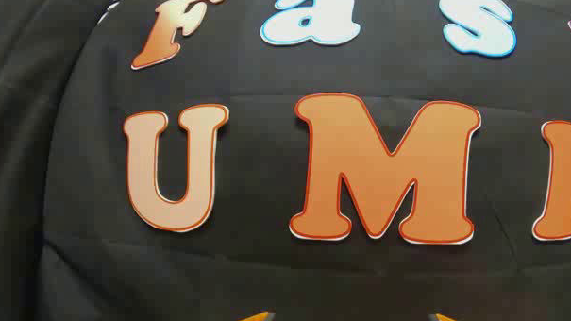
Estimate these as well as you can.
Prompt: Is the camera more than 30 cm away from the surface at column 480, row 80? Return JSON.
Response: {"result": true}

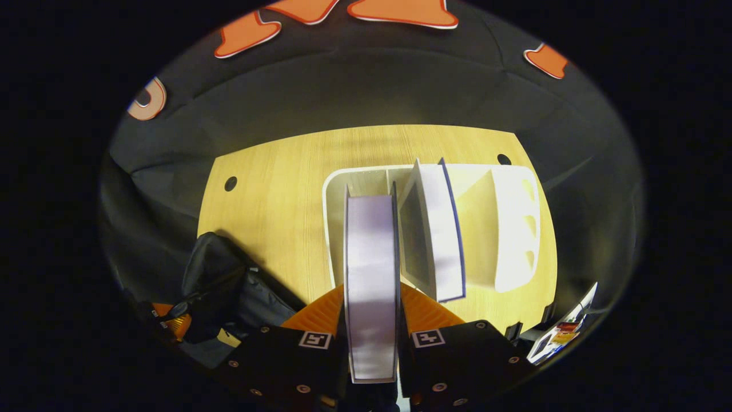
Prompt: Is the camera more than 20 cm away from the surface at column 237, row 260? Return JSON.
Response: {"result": true}

